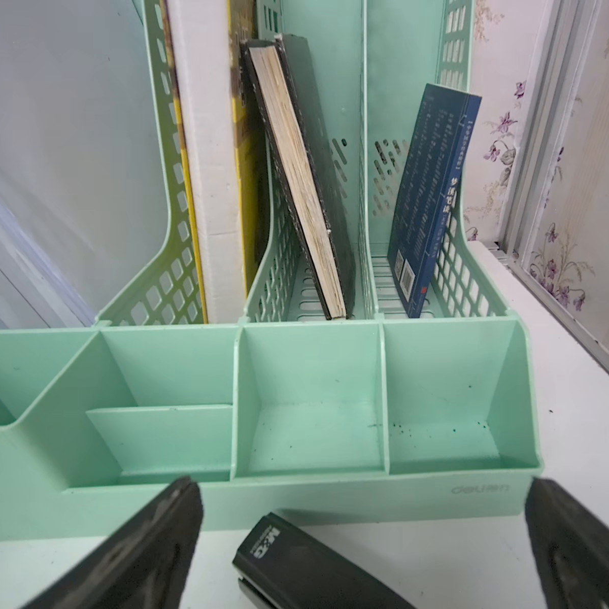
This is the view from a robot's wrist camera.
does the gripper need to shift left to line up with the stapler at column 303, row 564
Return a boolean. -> true
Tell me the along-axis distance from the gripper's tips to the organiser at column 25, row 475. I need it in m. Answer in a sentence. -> The fingertips would draw even with the organiser at column 25, row 475 after a forward move of 0.045 m.
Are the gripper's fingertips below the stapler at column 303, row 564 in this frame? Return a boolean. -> False.
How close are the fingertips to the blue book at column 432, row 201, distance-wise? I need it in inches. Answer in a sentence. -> The gap between the jaw tips and the blue book at column 432, row 201 is about 10.4 in.
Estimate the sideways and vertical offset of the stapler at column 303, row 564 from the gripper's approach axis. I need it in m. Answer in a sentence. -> The sideways and vertical offset from the gripper's axis to the stapler at column 303, row 564 is 0.022 m left and 0.073 m down.
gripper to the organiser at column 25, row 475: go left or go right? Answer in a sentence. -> Aligning the TCP with the organiser at column 25, row 475 requires a shift to the left.
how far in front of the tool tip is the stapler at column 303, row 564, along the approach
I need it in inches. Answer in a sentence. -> The axial distance from the jaws to the stapler at column 303, row 564 is 0.9 in.
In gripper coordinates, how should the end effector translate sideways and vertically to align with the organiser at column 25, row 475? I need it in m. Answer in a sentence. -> The sideways and vertical offset from the gripper's axis to the organiser at column 25, row 475 is 0.154 m left and 0.050 m down.
